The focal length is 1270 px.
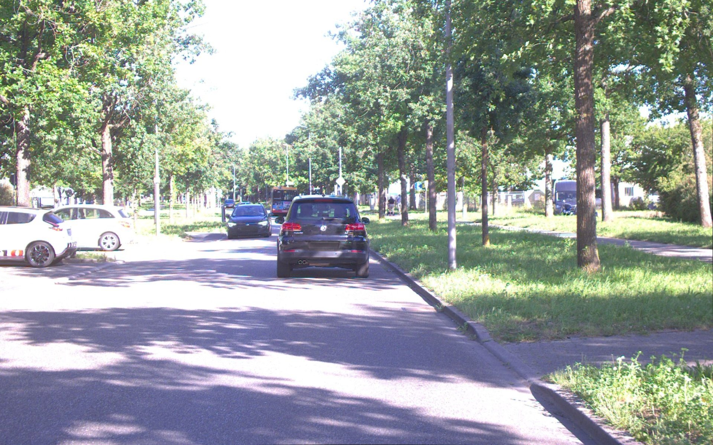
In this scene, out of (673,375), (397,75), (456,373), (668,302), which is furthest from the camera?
(397,75)

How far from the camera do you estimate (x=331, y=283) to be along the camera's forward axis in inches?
880

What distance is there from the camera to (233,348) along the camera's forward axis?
12965mm

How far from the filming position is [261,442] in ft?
26.3

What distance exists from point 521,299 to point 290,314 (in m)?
3.05

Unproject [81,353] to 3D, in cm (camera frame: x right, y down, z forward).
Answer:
(-272, 135, 1272)

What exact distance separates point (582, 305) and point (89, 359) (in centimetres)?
610

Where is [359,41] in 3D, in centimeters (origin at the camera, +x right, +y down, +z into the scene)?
(19, -622, 4503)

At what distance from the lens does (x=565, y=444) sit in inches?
318

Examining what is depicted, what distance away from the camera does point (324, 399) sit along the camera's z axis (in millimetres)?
9728

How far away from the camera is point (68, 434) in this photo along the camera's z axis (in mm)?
8298

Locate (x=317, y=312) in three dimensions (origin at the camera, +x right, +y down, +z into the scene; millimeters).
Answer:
(-484, 1248, 16825)

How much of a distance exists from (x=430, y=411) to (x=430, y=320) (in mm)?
6584

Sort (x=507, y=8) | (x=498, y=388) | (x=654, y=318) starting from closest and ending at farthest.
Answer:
(x=498, y=388)
(x=654, y=318)
(x=507, y=8)

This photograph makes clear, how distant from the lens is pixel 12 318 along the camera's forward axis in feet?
55.3

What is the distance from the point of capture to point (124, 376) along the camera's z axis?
10953mm

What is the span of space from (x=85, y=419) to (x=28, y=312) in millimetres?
9224

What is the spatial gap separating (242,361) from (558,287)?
6505 millimetres

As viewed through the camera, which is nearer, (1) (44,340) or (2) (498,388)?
(2) (498,388)

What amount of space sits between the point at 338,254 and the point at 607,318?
10649mm

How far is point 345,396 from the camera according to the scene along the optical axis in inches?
389

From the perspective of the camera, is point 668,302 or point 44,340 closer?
point 44,340

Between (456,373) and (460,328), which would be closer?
(456,373)
